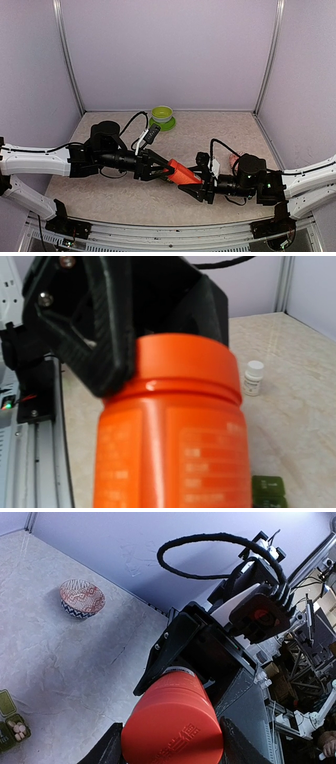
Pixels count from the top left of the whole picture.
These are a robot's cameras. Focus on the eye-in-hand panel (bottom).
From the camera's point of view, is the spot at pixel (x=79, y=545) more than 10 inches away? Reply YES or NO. YES
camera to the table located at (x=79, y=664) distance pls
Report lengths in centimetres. 34.3 centimetres
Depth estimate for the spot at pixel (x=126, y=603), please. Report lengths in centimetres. 57.6 centimetres
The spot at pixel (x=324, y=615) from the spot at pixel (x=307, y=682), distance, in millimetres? 1741 millimetres
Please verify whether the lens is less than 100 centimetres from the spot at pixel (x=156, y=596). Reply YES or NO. YES
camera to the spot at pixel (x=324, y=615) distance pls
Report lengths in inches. 127.9 inches
